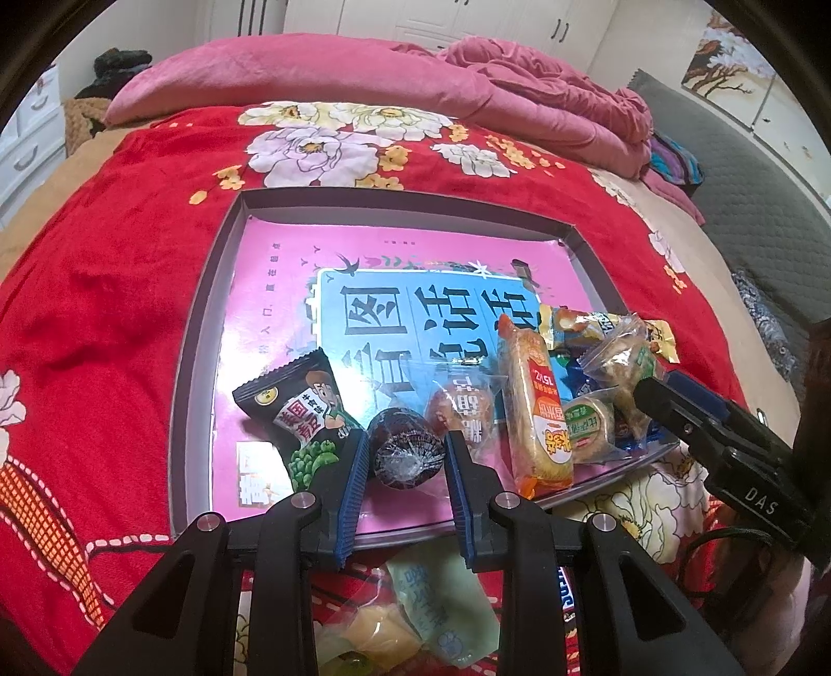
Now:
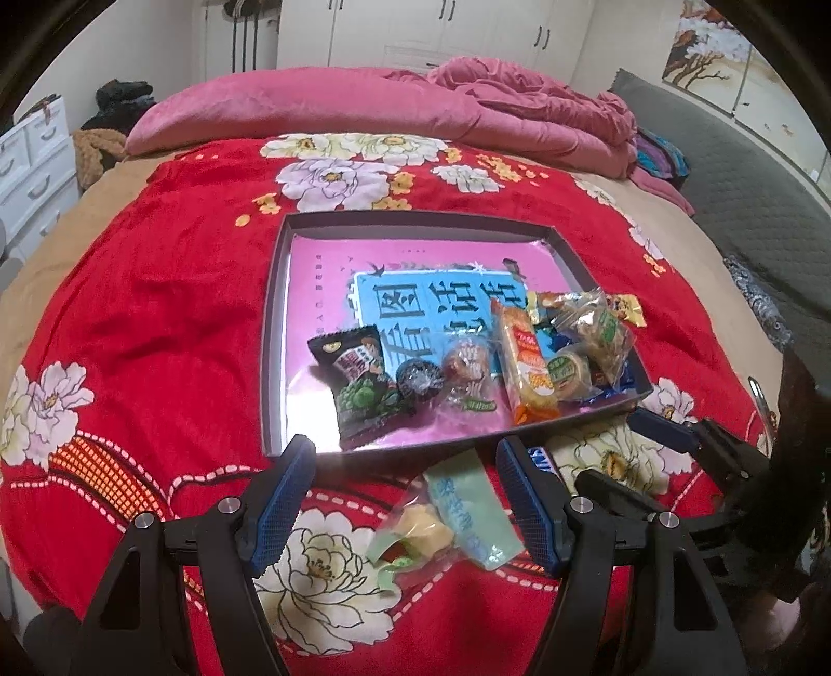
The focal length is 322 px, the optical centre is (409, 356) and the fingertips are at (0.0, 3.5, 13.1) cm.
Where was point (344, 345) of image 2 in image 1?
[282, 392]
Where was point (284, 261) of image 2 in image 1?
[231, 250]
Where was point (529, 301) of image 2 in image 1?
[543, 319]
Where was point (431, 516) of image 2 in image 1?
[394, 623]
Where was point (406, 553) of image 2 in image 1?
[361, 660]
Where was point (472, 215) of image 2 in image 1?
[478, 201]
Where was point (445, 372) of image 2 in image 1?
[432, 426]
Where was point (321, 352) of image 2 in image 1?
[252, 406]
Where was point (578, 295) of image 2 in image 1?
[604, 316]
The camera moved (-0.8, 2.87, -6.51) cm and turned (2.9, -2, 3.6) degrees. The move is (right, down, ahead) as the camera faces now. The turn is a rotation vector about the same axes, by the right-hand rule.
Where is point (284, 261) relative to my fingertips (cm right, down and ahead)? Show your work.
In image 1: (231, 250)
Lens distortion: too large to triangulate
Depth by eye ≈ 25.5 cm
Right of the camera ≈ -10.9 cm
Down from the camera ≈ -8.3 cm
Offset = (right, down, depth) - fingertips = (-10.9, -8.3, 25.5) - (0.0, 3.5, 13.1) = (-10.9, -11.8, 12.4) cm
Between the fingers? no
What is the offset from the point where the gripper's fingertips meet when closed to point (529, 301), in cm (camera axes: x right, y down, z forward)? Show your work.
In image 1: (543, 319)
Lens distortion: small
Without the rotation = (543, 319) rotated by (-2.9, 2, -3.6) degrees = (554, 326)
Parallax in x = 554 - 529 = 25 px
Pixels from centre = 554 - 409 = 145 px
Depth = (focal length × move right - pixels from centre × move ahead) / parallax = (322 × (-0.8) - 145 × (-6.51)) / 25 = (-257.6 - (-943.95)) / 25 = 686.35 / 25 = 27.5 cm
Right of the camera ≈ 10.9 cm
Down from the camera ≈ -5.0 cm
Offset = (right, down, depth) - fingertips = (10.9, -5.0, 27.5) - (0.0, 3.5, 13.1) = (10.9, -8.5, 14.4) cm
Between the fingers? no
